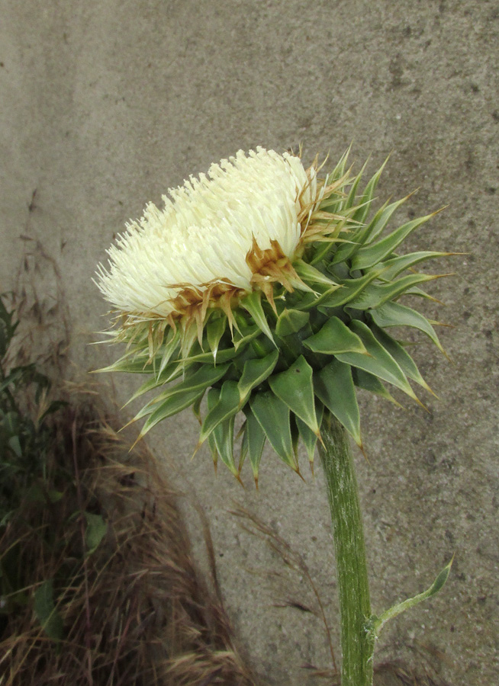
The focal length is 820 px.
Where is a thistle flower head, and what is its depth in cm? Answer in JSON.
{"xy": [265, 303], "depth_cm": 13.4}
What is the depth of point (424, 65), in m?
0.17
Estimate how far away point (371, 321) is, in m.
0.14
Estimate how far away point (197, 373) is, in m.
0.14
